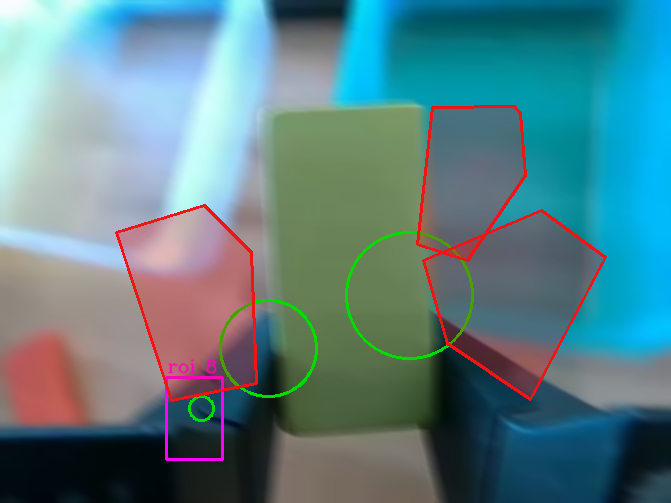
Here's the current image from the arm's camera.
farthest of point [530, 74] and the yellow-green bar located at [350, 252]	Point [530, 74].
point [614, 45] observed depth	244 mm.
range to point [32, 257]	289 mm.
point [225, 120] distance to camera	235 mm.
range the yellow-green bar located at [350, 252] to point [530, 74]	225 mm.
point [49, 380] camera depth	243 mm.
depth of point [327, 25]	296 mm.
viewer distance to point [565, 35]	254 mm.
